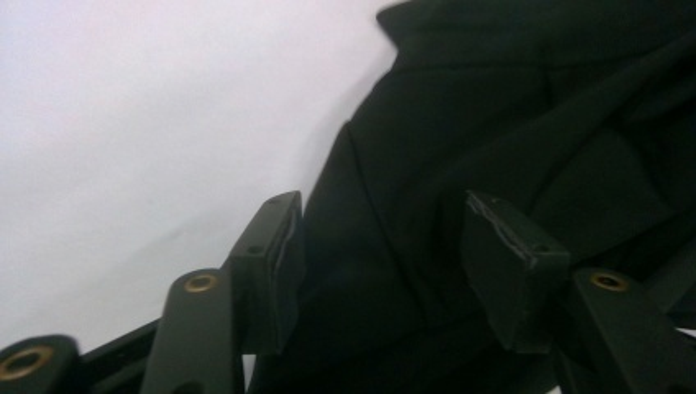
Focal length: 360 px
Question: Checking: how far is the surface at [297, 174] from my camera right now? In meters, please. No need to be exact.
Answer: 0.14 m, roughly.

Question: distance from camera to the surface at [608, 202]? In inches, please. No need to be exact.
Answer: The surface at [608, 202] sits about 6 in away.

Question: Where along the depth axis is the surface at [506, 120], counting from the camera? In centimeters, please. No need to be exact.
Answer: The surface at [506, 120] sits about 16 cm away.

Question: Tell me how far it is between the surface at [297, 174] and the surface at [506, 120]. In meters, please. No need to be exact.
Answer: About 0.10 m apart.

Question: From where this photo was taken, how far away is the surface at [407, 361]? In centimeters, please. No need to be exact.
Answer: Looks like 10 cm.

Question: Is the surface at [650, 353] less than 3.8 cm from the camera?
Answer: No.

